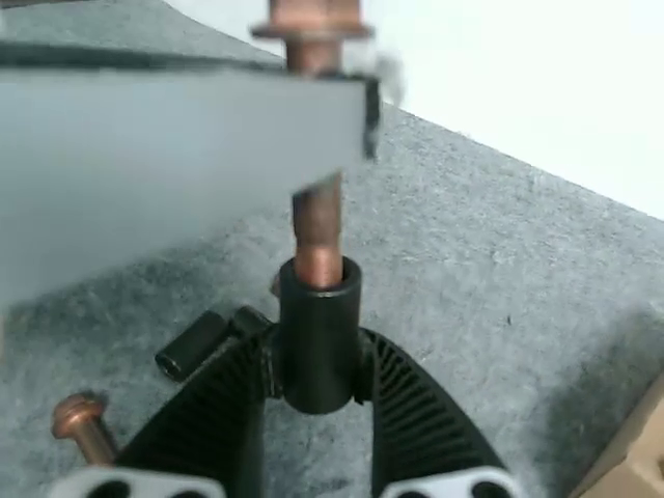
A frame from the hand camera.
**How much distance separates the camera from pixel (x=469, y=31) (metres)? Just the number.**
0.423

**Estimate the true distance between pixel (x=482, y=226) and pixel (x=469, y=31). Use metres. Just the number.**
0.191

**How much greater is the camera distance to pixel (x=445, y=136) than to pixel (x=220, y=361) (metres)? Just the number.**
0.358

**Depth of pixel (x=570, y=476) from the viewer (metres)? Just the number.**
0.215

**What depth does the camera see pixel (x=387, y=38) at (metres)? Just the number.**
0.468

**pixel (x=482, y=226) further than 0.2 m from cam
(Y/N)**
Y

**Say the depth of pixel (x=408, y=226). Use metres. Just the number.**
0.341

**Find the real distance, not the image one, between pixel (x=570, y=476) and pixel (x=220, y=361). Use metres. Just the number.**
0.189

